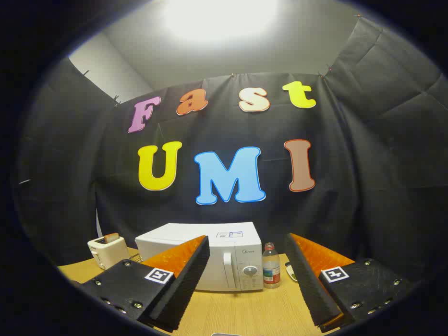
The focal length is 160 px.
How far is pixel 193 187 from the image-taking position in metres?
0.81

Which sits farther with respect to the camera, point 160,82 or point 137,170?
point 160,82

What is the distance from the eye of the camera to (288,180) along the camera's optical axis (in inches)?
28.40

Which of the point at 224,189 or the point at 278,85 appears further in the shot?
the point at 278,85

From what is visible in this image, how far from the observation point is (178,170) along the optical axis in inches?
33.60

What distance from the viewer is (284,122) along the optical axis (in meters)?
0.81

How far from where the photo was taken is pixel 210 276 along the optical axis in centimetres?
35.7

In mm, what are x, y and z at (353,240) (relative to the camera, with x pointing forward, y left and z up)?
(520, -654, -431)

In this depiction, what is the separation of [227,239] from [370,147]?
2.630 ft

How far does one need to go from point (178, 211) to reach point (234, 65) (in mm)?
2595

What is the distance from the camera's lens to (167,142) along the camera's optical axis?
929 millimetres

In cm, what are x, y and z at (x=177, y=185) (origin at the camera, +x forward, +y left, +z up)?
(83.3, 25.5, -10.6)

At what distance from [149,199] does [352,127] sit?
1.26m

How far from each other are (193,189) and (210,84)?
861 millimetres

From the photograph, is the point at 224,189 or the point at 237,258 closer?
the point at 237,258

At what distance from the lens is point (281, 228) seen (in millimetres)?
676

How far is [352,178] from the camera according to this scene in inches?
23.65
